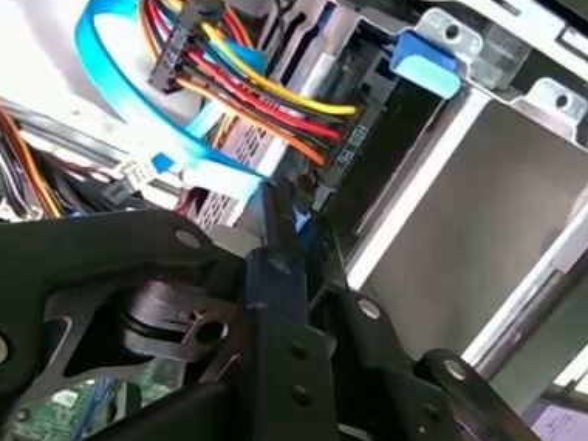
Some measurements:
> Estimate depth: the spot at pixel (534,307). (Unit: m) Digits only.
0.177
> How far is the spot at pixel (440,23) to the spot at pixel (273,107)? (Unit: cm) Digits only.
4.3
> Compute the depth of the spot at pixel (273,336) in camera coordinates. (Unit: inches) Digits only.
3.6
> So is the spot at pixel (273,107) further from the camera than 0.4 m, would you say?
No
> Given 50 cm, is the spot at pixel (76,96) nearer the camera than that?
Yes
